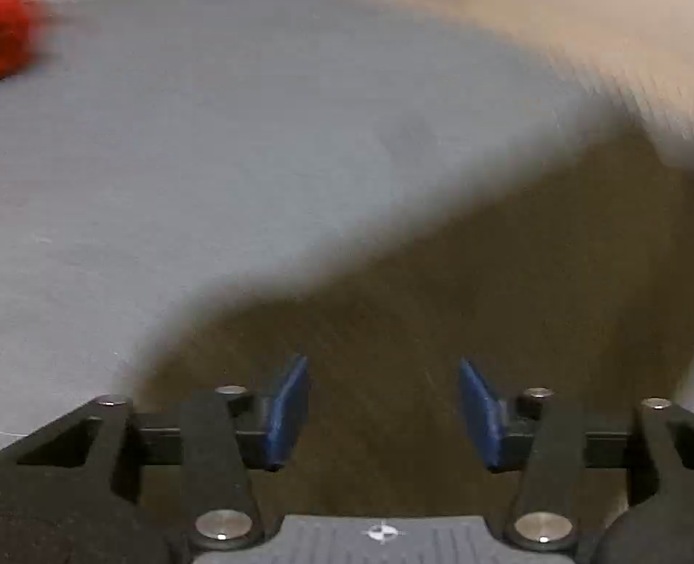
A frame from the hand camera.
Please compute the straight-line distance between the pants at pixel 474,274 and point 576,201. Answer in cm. 15.4 cm
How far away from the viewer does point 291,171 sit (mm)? 461 mm
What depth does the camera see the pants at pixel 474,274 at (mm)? 366 mm
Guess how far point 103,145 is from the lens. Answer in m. 0.485 m
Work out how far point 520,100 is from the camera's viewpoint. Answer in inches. 24.4 in
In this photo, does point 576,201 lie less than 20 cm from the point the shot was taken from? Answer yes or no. no
